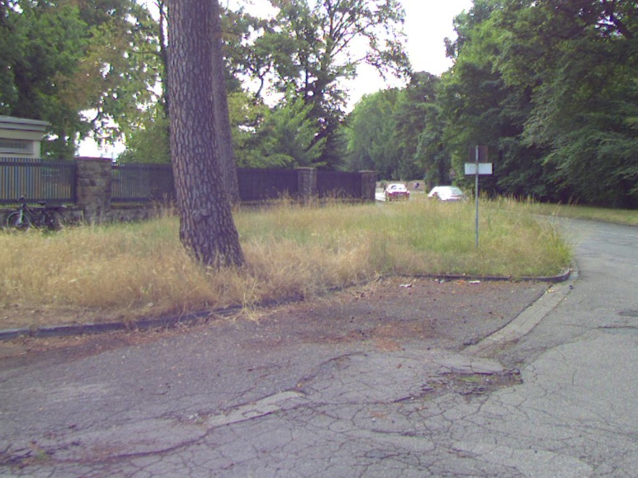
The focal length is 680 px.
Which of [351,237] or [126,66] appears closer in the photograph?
[351,237]

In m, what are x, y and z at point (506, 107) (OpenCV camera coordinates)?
(13.23, -9.03, 48.46)

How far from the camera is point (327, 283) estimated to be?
930cm

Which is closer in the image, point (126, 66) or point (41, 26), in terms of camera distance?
point (126, 66)

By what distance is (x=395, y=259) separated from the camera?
11.7 meters

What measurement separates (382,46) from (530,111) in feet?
61.7

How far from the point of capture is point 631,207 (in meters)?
34.0

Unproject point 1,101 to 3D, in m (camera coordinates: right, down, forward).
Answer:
(-13.58, -5.63, 27.58)

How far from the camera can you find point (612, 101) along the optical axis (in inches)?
1415

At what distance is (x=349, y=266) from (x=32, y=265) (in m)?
4.51

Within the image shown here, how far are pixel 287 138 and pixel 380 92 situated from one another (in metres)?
32.5

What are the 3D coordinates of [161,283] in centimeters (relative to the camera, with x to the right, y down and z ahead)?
(-187, 51, 794)

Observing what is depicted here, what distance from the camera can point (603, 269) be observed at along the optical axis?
13.4 m

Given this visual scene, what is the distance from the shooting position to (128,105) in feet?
78.5

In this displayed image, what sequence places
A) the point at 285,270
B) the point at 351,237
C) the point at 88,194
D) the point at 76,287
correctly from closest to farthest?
the point at 76,287 < the point at 285,270 < the point at 351,237 < the point at 88,194

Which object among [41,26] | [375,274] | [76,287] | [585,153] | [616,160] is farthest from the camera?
[585,153]

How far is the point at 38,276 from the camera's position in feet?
26.6

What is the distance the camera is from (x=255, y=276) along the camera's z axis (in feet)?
29.2

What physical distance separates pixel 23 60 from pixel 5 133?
13.1 ft

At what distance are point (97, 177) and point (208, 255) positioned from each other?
12.6 metres

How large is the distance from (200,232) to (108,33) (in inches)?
826

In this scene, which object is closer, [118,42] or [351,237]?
[351,237]

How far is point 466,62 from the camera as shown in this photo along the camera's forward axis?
5028 centimetres
